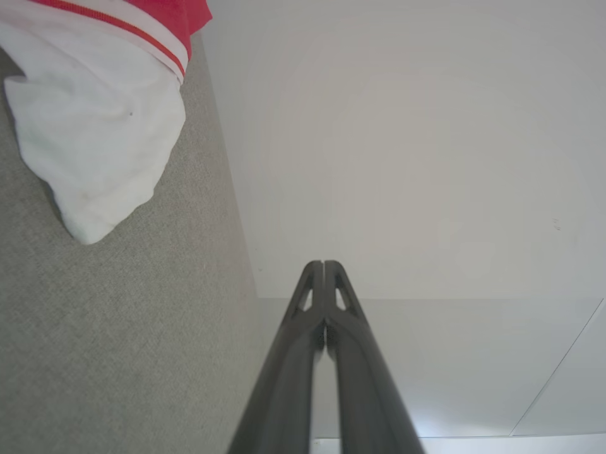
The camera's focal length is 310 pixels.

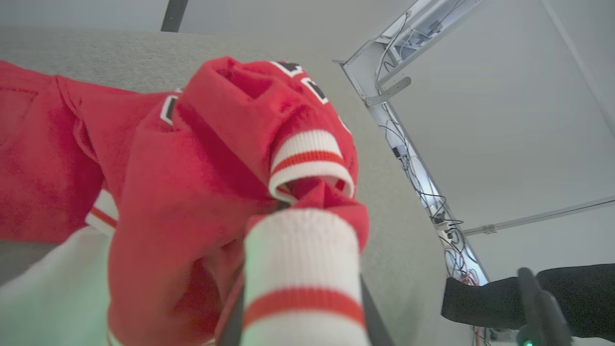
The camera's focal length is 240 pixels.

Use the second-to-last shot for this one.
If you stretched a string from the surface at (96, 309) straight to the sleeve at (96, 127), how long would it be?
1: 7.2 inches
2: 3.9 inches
2: 3.9 inches
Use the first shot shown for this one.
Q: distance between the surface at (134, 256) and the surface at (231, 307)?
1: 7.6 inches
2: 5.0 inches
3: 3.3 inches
1: 7.6 inches
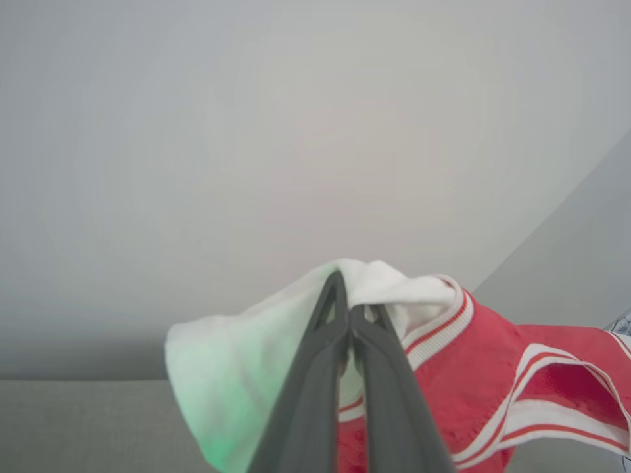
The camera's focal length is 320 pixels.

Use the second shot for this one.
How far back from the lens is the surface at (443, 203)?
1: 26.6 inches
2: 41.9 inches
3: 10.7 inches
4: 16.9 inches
2: 41.9 inches
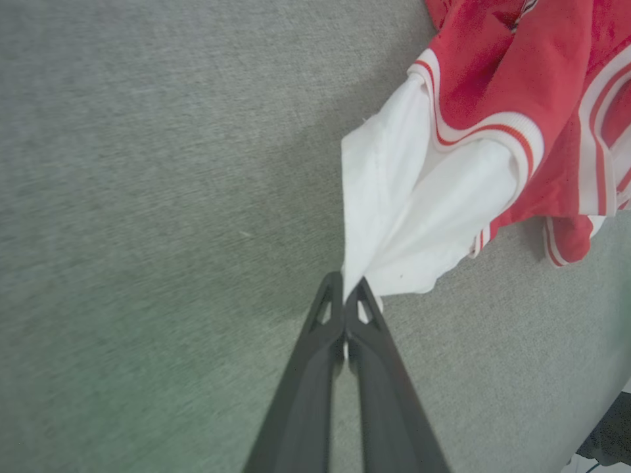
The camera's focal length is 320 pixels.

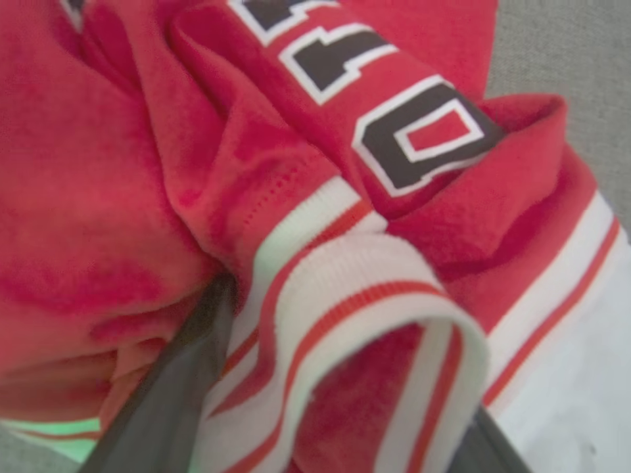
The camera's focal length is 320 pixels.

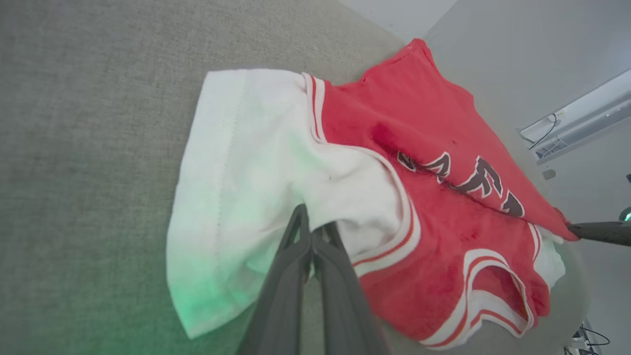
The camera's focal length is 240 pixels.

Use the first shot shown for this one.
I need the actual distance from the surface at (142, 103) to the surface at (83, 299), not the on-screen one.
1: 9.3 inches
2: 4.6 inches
2: 4.6 inches
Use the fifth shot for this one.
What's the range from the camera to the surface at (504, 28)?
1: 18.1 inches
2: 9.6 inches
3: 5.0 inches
3: 5.0 inches
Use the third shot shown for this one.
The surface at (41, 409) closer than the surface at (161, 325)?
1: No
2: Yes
2: Yes
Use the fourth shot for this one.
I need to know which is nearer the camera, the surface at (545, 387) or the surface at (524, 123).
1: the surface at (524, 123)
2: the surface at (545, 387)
1: the surface at (524, 123)
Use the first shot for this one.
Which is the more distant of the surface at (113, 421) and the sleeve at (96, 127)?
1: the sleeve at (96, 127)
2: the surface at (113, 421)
2: the surface at (113, 421)
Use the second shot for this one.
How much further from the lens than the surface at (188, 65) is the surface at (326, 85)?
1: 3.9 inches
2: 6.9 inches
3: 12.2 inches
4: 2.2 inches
2: 6.9 inches
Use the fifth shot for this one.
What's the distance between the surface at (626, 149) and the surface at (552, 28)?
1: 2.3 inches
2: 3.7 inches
1: 2.3 inches
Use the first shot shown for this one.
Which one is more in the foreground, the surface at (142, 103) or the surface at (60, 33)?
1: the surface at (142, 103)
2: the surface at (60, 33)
2: the surface at (60, 33)
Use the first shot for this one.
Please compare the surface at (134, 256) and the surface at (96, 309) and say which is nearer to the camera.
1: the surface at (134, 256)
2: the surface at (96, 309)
2: the surface at (96, 309)
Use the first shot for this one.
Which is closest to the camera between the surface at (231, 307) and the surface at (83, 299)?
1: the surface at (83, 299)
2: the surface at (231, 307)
1: the surface at (83, 299)
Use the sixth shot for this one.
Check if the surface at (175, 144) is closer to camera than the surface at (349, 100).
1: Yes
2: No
1: Yes
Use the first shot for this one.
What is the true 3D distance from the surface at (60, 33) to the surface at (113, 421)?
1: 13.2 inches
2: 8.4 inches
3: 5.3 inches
2: 8.4 inches
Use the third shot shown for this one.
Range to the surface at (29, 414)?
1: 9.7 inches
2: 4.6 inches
1: 9.7 inches
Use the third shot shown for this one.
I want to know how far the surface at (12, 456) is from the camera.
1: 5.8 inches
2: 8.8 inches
2: 8.8 inches
